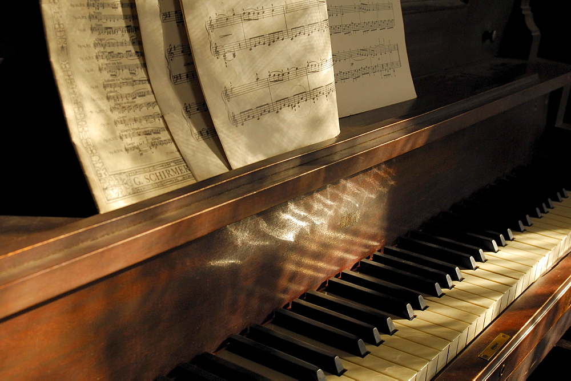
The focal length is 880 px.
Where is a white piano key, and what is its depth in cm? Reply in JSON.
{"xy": [440, 329], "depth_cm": 72.6}
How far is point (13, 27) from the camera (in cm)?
62.5
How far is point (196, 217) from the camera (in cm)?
62.1
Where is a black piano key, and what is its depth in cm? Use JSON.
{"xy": [321, 332], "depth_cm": 70.3}
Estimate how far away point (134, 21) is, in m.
0.645
